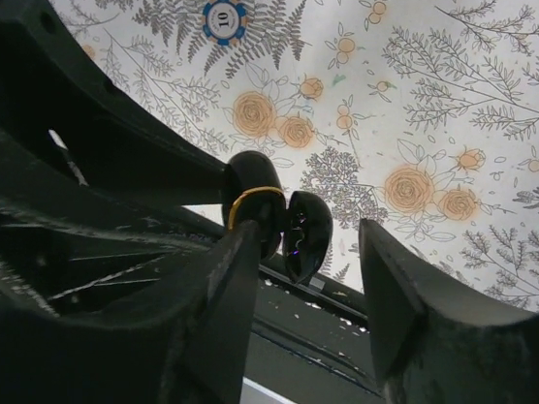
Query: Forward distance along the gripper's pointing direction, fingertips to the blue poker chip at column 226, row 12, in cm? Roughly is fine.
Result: 24 centimetres.
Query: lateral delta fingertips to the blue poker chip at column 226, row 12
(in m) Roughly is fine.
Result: It's 0.07 metres to the left.
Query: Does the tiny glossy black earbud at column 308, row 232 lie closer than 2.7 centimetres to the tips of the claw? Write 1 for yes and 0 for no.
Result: 1
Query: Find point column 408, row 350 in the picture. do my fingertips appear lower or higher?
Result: The fingertips are higher in the picture.
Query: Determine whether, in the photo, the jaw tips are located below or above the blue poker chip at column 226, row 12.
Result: The jaw tips appear below the blue poker chip at column 226, row 12 in the photo.
